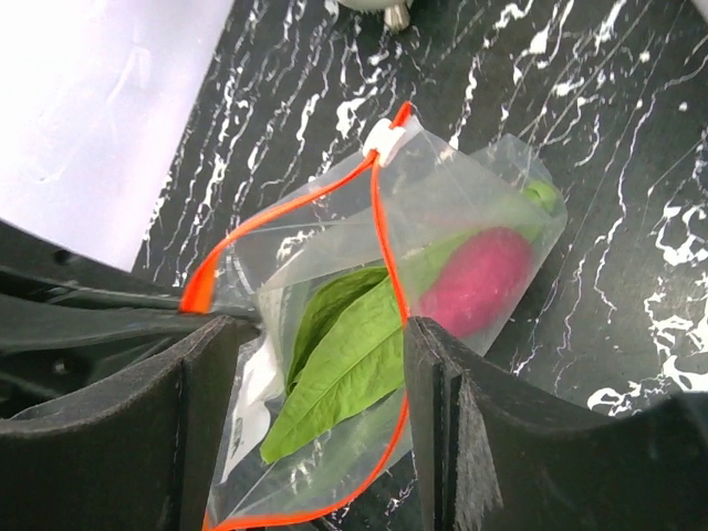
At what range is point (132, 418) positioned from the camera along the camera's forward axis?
2.84 inches

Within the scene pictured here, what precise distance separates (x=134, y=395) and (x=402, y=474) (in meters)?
0.354

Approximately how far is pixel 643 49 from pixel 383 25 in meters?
0.240

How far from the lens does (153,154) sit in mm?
643

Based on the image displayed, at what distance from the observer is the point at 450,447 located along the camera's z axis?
90 mm

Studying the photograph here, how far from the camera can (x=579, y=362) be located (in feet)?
1.107

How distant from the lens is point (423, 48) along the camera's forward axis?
1.487ft

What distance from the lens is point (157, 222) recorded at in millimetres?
635

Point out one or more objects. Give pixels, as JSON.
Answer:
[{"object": "green leaf", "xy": [352, 354]}]

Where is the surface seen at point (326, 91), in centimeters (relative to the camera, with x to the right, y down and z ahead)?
(-2.9, -18.5, 51.0)

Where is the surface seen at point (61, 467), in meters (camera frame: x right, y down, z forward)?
(-0.033, 0.023, 0.053)

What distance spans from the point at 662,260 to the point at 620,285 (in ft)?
0.099

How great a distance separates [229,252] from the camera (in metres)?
0.195

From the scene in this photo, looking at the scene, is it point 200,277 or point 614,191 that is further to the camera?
point 614,191

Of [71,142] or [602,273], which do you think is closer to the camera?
[602,273]

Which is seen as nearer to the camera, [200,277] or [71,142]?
[200,277]

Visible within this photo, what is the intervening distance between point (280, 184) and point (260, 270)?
0.336 m

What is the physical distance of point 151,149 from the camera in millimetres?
642
